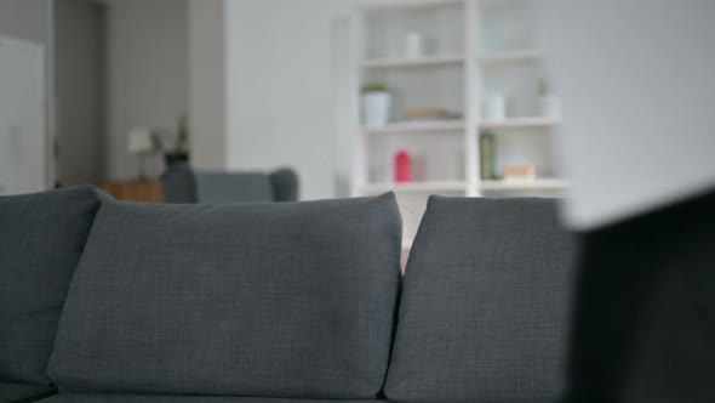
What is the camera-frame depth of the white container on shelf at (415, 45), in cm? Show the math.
Opposite edges: (414, 32), (414, 58)
Actual size across the view ~ 15.4 cm
Size in pixels = 58 - 32 = 26 px
Focal length ~ 830 px
Depth = focal length * actual size / size in pixels = 830 * 15.4 / 26 = 491.6 cm
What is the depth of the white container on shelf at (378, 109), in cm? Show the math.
Opposite edges: (376, 91), (376, 126)
Actual size across the view ~ 20.9 cm
Size in pixels = 126 - 91 = 35 px
Depth = focal length * actual size / size in pixels = 830 * 20.9 / 35 = 495.6 cm
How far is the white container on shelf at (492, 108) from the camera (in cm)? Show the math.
Opposite edges: (494, 92), (494, 121)
Actual size across the view ~ 16.7 cm
Size in pixels = 121 - 92 = 29 px
Depth = focal length * actual size / size in pixels = 830 * 16.7 / 29 = 478.0 cm
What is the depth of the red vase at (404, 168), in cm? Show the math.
Opposite edges: (403, 150), (403, 183)
Actual size across the view ~ 19.4 cm
Size in pixels = 183 - 150 = 33 px
Depth = focal length * actual size / size in pixels = 830 * 19.4 / 33 = 487.9 cm
